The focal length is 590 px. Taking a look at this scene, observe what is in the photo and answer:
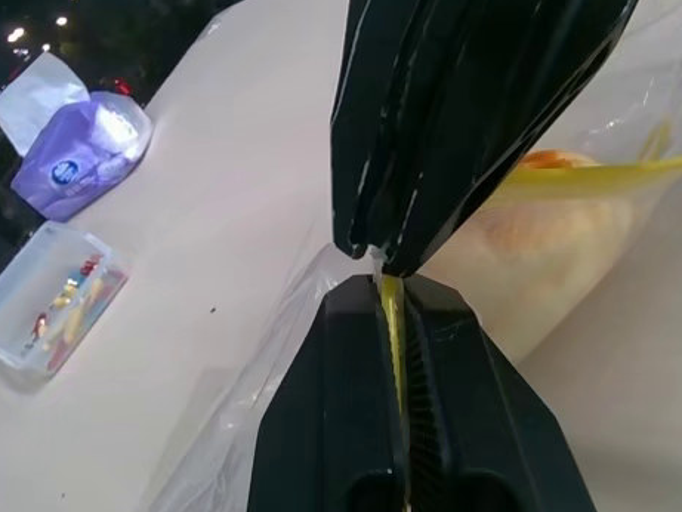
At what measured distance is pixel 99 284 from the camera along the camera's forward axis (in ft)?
1.34

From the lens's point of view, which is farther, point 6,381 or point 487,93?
point 6,381

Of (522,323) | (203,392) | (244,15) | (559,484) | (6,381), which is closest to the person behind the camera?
(559,484)

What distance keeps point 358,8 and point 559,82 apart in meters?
0.03

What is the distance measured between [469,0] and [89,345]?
37.6 centimetres

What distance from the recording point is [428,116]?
75 mm

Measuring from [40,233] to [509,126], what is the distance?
534 millimetres

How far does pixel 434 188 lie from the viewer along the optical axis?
78 mm

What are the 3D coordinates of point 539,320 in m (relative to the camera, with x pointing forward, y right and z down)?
(0.180, 0.060, 0.020)

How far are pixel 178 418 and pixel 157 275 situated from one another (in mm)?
134

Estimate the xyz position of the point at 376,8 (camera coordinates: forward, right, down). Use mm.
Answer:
(76, 5, -32)

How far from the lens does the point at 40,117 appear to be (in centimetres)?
55.9

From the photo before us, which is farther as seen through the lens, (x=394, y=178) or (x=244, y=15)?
(x=244, y=15)

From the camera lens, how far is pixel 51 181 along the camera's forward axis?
54.9 centimetres

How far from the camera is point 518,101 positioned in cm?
7.3

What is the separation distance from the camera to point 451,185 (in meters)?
0.08

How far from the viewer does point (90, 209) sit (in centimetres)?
56.5
